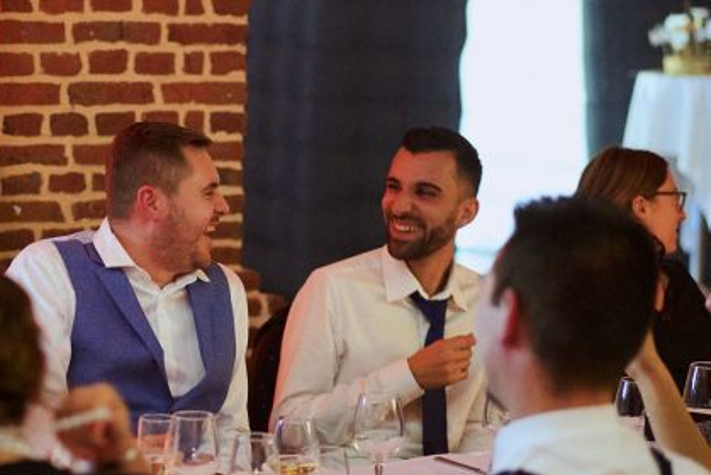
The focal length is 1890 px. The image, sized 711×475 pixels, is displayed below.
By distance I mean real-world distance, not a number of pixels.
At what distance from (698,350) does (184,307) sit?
137 centimetres

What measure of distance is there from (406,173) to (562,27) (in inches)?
207

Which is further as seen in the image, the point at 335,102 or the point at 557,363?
the point at 335,102

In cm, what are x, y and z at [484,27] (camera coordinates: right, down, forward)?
(64, -105, 954)

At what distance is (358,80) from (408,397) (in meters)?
4.54

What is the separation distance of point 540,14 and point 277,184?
1.78 metres

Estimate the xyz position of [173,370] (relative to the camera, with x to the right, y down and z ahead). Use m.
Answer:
(-0.42, 0.31, 4.31)

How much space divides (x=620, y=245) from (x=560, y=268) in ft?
0.28

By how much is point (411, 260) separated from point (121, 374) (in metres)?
0.82

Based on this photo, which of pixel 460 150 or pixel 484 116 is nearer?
pixel 460 150

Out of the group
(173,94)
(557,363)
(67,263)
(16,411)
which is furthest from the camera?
(173,94)

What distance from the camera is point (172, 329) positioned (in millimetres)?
4314

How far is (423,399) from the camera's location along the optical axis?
4469 mm

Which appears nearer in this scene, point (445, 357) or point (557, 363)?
point (557, 363)

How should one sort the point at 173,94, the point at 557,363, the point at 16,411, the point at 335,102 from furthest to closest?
the point at 335,102 → the point at 173,94 → the point at 557,363 → the point at 16,411

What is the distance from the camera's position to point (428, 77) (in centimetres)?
905

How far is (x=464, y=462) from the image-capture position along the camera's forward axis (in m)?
3.93

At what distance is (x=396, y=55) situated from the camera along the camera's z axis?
8.92 m

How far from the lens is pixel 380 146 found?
8929mm

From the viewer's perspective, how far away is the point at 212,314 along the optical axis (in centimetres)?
435

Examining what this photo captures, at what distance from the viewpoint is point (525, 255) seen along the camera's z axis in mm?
2401

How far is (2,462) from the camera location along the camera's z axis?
2006 millimetres

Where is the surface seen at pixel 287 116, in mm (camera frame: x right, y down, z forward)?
(-315, -563, 8780)
